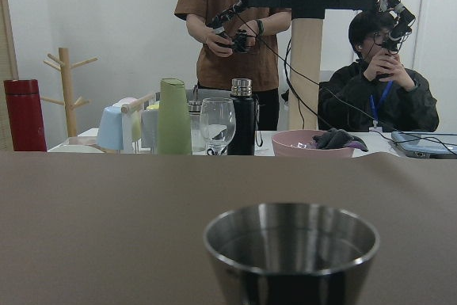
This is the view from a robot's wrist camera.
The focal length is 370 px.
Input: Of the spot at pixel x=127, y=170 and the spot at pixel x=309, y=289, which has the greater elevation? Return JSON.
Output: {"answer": "spot at pixel x=309, y=289"}
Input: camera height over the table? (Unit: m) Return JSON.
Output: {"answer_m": 0.204}
